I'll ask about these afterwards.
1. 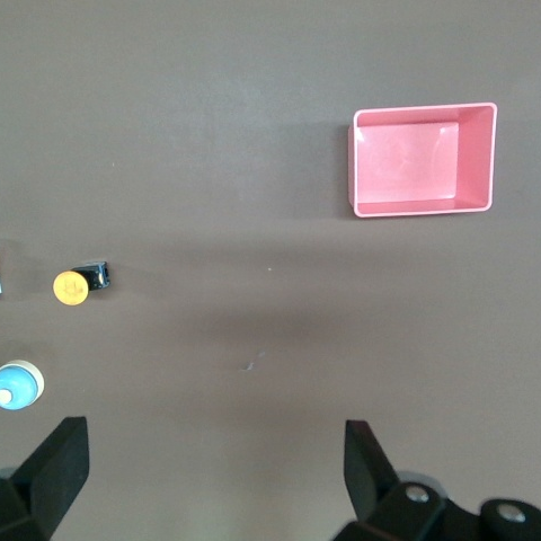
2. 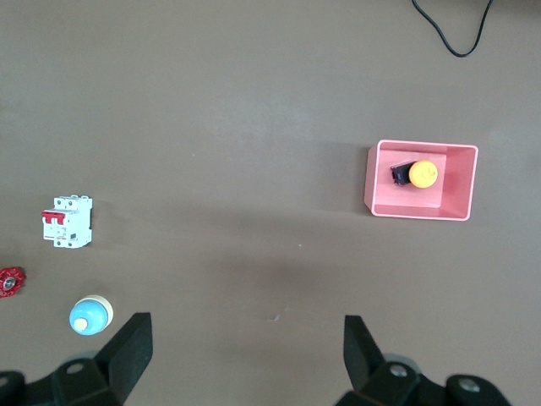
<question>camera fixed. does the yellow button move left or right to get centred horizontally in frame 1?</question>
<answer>right</answer>
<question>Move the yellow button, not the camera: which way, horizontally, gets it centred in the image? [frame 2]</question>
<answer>left</answer>
